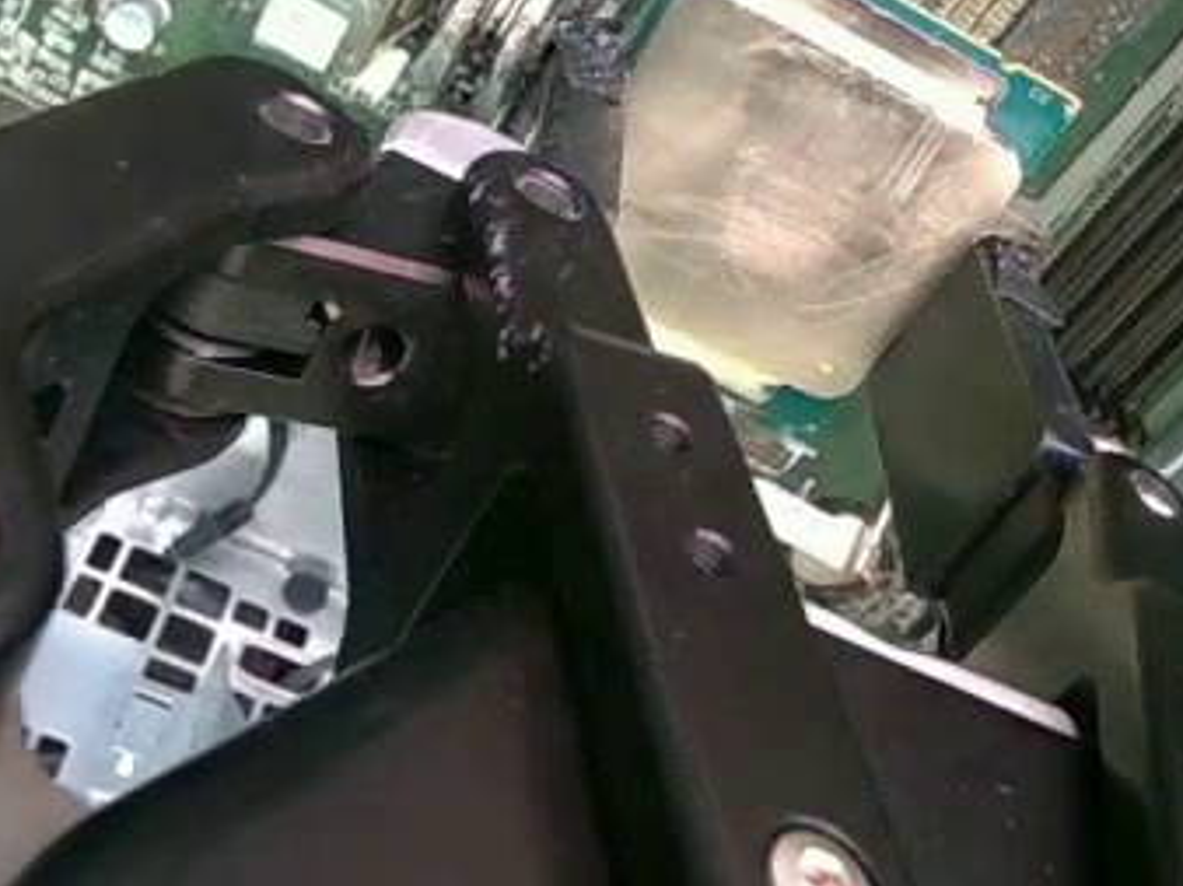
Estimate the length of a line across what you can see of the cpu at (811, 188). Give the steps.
True span ≈ 4.0 cm
Edge pixels: (628, 82), (946, 267)
Span in the image = √((946 − 628)² + (267 − 82)²) = 368 px
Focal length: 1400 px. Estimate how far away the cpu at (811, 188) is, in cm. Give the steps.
Distance = focal length × true span / span in the image = 1400 × 4.0 / 368 = 15.2 cm
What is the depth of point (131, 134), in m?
0.092
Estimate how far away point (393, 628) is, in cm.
9.6
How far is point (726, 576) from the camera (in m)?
0.078
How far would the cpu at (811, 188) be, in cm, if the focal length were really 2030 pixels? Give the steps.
Distance = focal length × true span / span in the image = 2030 × 4.0 / 368 = 22.1 cm
